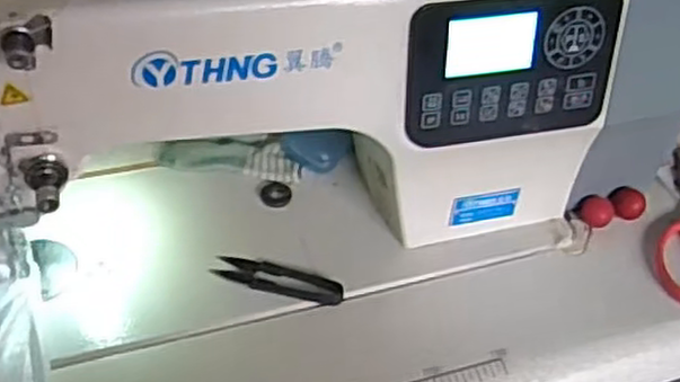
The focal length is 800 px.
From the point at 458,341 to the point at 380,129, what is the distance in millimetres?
162

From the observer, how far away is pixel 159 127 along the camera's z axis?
1.636 ft

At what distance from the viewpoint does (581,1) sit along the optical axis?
50.3 cm

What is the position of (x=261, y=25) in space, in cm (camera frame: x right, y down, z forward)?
(-4.6, -9.7, 46.3)

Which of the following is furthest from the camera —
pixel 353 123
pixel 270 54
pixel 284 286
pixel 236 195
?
pixel 236 195

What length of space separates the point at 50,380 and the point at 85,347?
3.3 cm

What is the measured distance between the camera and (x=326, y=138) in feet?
2.23

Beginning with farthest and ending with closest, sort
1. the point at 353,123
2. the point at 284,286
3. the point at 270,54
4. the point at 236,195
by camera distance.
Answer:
1. the point at 236,195
2. the point at 284,286
3. the point at 353,123
4. the point at 270,54

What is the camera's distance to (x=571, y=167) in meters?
0.62

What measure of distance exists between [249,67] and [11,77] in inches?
5.08

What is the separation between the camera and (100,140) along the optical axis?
1.614 feet

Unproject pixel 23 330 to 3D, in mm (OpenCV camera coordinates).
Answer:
(-205, 90, 542)

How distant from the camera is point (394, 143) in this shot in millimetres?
540

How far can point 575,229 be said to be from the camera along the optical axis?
0.65m

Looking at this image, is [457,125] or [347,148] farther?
[347,148]

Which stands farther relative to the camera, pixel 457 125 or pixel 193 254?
pixel 193 254

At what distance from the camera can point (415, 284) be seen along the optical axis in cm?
59.6

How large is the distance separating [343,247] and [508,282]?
0.13 metres

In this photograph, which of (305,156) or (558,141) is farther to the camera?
(305,156)

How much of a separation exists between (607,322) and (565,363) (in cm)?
5.4

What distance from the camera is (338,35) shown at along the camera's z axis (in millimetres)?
480

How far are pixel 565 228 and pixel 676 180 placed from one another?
13.4 cm

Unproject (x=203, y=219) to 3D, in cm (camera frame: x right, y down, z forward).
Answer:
(-10.7, 2.2, 64.1)
